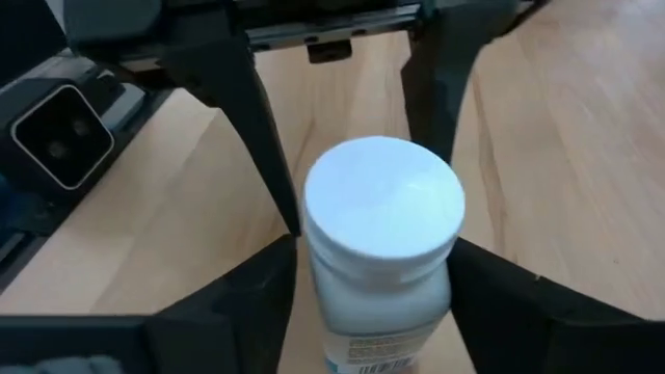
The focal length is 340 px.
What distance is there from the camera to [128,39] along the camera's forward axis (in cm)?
10.9

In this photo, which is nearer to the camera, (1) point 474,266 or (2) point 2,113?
(1) point 474,266

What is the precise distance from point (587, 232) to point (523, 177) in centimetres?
4.4

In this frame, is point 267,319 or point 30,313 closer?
point 267,319

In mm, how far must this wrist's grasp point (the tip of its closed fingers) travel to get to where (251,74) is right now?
72

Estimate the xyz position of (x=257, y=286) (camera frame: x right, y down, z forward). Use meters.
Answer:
(-0.016, 0.020, 0.069)

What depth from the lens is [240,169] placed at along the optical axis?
0.201m

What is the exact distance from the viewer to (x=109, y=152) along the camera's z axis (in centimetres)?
19.9

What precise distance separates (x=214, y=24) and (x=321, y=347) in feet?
0.417

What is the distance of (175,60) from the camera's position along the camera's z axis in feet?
0.372

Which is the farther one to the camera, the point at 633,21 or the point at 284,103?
the point at 633,21

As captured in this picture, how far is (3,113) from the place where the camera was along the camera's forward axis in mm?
149

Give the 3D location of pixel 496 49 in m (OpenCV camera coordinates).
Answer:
(0.148, -0.128, 0.305)

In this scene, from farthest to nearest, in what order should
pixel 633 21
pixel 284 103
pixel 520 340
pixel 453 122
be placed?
pixel 633 21 > pixel 284 103 > pixel 453 122 > pixel 520 340

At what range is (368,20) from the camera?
132 mm

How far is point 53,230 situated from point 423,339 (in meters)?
0.187

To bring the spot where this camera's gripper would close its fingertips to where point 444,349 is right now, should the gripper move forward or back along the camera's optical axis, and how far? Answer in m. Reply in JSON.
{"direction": "forward", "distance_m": 0.027}

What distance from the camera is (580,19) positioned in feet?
1.148

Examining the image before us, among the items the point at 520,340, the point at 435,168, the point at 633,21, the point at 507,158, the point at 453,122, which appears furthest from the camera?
the point at 633,21

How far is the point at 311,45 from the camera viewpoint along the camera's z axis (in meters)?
0.145

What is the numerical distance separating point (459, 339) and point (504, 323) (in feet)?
0.251

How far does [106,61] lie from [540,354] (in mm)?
152

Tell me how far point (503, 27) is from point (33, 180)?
220 mm

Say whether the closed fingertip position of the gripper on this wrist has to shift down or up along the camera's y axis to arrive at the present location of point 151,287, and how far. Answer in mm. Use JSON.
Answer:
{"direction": "down", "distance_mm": 26}

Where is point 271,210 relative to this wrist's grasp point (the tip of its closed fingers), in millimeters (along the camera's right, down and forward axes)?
(-44, -8, 72)

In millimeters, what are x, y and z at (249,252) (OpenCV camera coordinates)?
(-41, 31, 165)

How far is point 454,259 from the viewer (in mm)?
93
